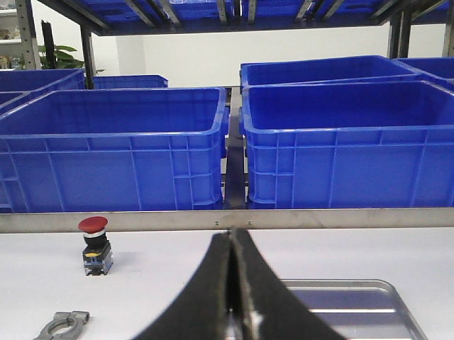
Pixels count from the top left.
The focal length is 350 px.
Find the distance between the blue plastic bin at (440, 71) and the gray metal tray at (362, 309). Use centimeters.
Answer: 95.8cm
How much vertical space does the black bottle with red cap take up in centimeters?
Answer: 7.5cm
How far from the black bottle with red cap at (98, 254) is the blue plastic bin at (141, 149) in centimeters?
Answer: 17.4cm
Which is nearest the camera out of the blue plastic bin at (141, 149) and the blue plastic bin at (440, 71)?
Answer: the blue plastic bin at (141, 149)
